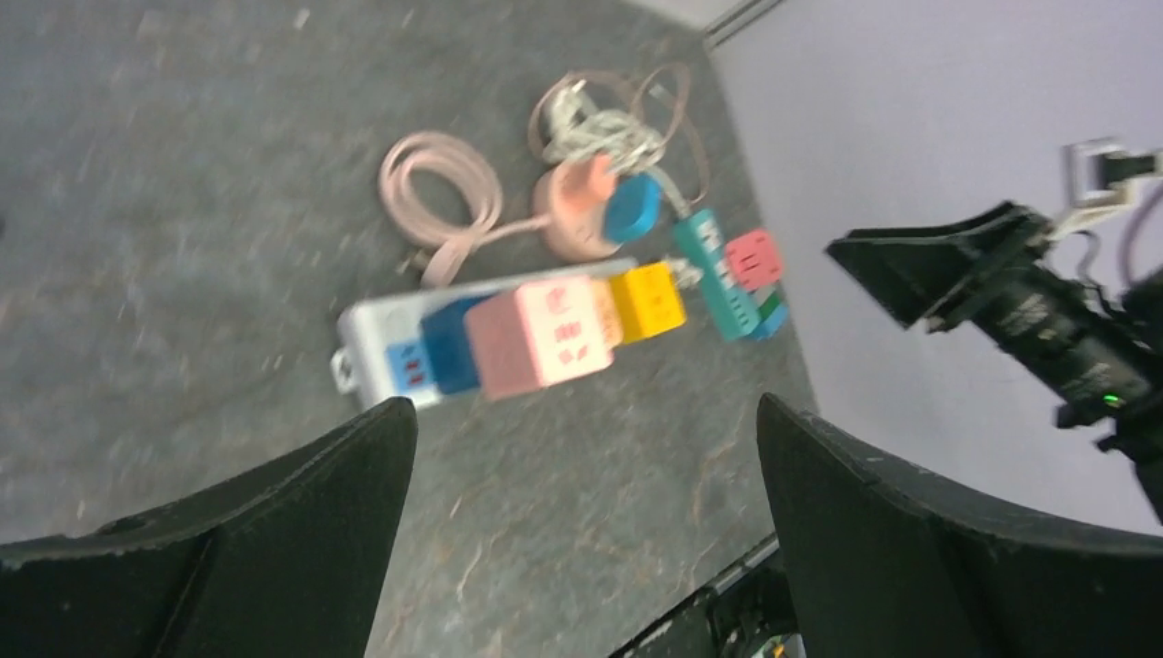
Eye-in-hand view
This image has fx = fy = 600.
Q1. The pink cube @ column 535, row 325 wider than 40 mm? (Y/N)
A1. Y

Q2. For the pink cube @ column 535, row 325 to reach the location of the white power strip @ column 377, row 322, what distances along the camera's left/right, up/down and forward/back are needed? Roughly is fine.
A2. 112 mm left, then 2 mm up, then 60 mm forward

